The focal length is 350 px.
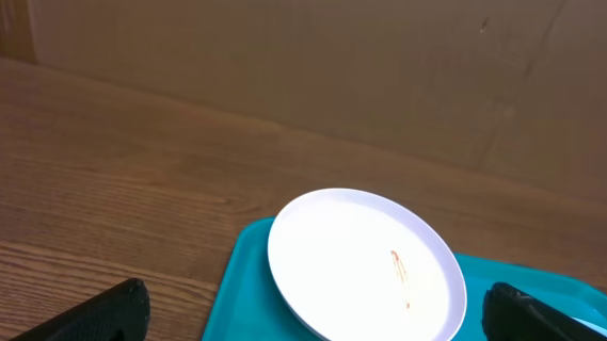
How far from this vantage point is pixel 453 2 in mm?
510

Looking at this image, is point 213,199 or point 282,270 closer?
point 282,270

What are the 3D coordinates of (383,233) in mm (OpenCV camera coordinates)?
(85, 67, 361)

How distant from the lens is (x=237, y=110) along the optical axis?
0.615m

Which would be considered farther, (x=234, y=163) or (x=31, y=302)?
(x=234, y=163)

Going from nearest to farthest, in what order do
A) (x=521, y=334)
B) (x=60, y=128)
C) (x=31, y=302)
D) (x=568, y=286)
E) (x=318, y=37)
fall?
(x=521, y=334), (x=31, y=302), (x=568, y=286), (x=60, y=128), (x=318, y=37)

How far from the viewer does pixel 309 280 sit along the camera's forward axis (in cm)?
29.8

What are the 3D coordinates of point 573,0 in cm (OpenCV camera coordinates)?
(39.9, -25.1, 49.4)

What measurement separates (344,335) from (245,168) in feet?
0.847

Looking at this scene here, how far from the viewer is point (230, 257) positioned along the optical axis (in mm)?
304

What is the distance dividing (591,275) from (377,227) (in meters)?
0.293

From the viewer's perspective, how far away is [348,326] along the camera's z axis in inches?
10.70

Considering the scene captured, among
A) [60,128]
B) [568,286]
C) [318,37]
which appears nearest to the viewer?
[568,286]

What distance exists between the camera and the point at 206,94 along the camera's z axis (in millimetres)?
608

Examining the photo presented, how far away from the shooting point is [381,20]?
0.530 meters

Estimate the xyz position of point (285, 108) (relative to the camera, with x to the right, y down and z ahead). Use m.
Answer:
(-0.031, -0.108, 0.607)

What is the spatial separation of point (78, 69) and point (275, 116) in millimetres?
347

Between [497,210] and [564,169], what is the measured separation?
0.754ft

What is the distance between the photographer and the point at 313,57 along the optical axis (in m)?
0.563

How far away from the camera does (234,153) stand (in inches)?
19.12

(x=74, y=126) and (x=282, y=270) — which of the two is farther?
(x=74, y=126)

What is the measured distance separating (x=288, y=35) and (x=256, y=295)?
41.4cm

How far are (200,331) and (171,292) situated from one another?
4.3 cm
